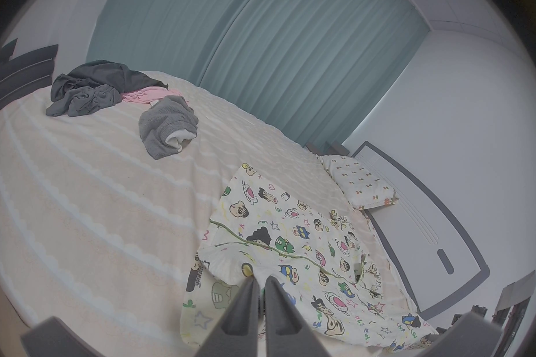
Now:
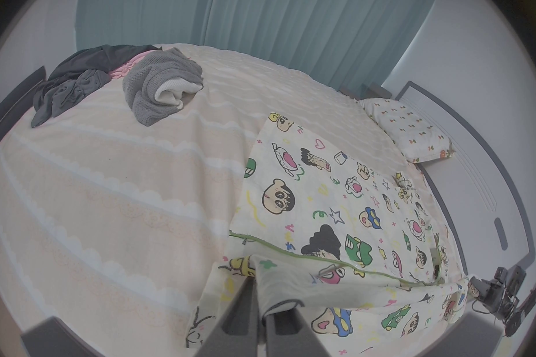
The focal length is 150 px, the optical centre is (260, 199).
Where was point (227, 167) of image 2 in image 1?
[209, 201]
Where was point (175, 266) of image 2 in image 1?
[175, 252]
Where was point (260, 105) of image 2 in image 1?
[235, 159]
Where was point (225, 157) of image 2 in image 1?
[208, 194]
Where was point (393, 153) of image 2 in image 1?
[339, 201]
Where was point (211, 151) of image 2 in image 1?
[200, 189]
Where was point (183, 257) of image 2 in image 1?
[180, 247]
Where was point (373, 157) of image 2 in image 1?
[317, 204]
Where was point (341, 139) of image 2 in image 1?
[292, 189]
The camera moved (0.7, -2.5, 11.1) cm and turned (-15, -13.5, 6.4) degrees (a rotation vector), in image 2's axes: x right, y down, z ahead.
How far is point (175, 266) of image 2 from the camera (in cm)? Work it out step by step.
Match in image 1: (175, 252)
Lens distortion: too large to triangulate
Estimated depth ≈ 10.8 cm
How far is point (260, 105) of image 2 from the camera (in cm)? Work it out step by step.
Match in image 1: (235, 159)
Lens distortion: too large to triangulate
Estimated depth ≈ 29.7 cm
